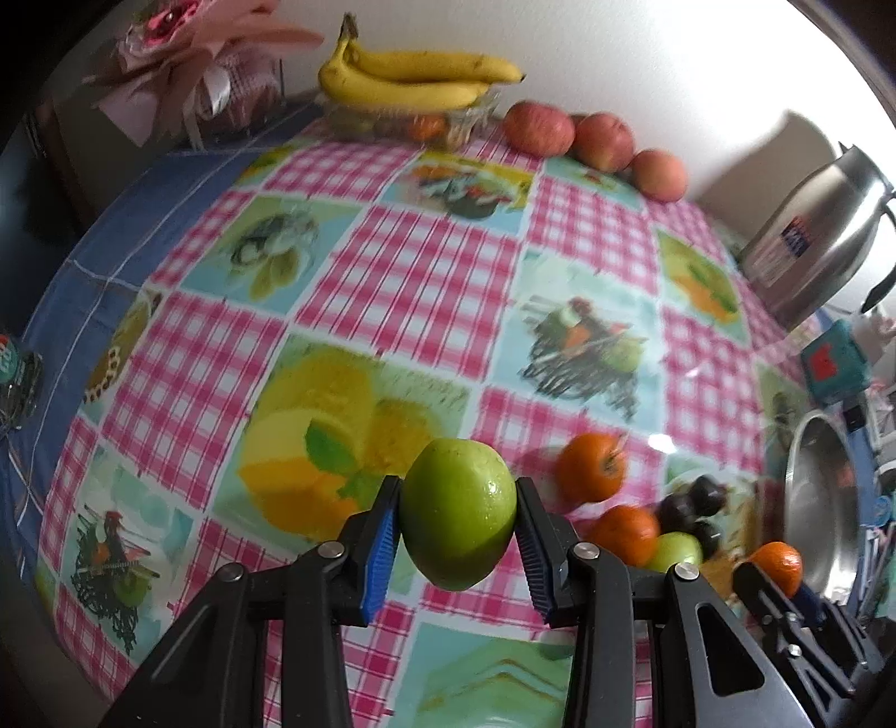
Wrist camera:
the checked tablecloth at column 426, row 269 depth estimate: 21cm
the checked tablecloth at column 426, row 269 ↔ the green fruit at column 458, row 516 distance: 17cm
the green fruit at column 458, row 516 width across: 3cm
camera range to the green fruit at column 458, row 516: 9cm
